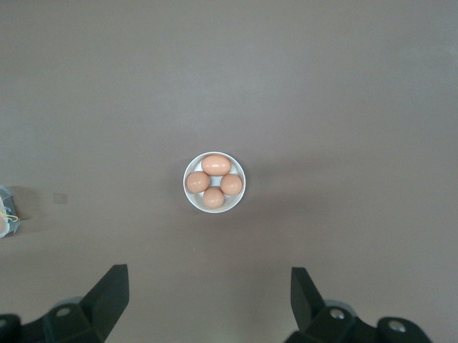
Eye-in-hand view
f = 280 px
[INFO] distance, fingertips to the white bowl at (231, 200): 14.8 inches.
[INFO] distance, fingertips to the brown egg at (197, 181): 14.3 inches.
